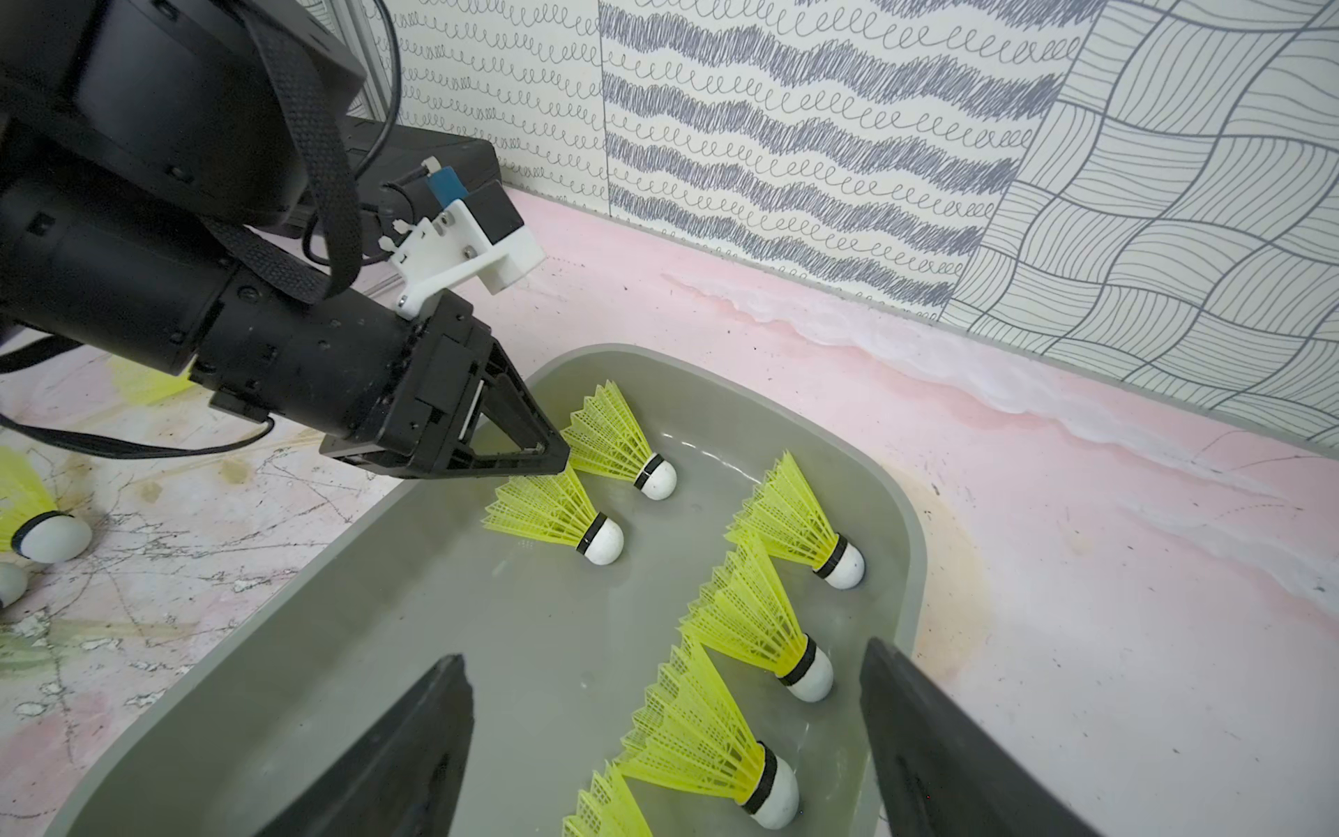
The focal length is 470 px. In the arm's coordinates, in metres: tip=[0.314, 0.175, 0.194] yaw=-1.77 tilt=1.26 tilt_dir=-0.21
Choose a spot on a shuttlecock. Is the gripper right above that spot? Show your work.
Shuttlecock: pixel (607, 440)
Where the gripper would land: (647, 812)
Offset right in the picture ≈ -0.035 m
Offset up in the picture ≈ 0.172 m
Picture right, in the arm's axes = (cos(yaw), sin(yaw)) = (cos(-1.77), sin(-1.77)) = (-0.198, -0.980)
Picture up, in the arm's axes = (-sin(yaw), cos(yaw)) = (0.980, -0.198)
Move = offset right * picture right + offset up * picture up = -0.035 * (-0.198, -0.980) + 0.172 * (0.980, -0.198) = (0.175, 0.000) m
New position = tip + move = (0.314, 0.175) + (0.175, 0.000) = (0.489, 0.175) m
Length of the move = sqrt(0.175^2 + 0.000^2) = 0.175 m
Lined up (within 0.02 m)? 0.175 >= 0.02, so no
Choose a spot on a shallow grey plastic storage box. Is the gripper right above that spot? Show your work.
Shallow grey plastic storage box: pixel (420, 588)
Where the gripper would land: (647, 812)
Offset right in the picture ≈ -0.139 m
Offset up in the picture ≈ 0.094 m
Picture right, in the arm's axes = (cos(yaw), sin(yaw)) = (cos(-1.77), sin(-1.77)) = (-0.198, -0.980)
Picture up, in the arm's axes = (-sin(yaw), cos(yaw)) = (0.980, -0.198)
Move = offset right * picture right + offset up * picture up = -0.139 * (-0.198, -0.980) + 0.094 * (0.980, -0.198) = (0.120, 0.118) m
New position = tip + move = (0.314, 0.175) + (0.120, 0.118) = (0.434, 0.293) m
Length of the move = sqrt(0.120^2 + 0.118^2) = 0.168 m
Lined up (within 0.02 m)? 0.168 >= 0.02, so no
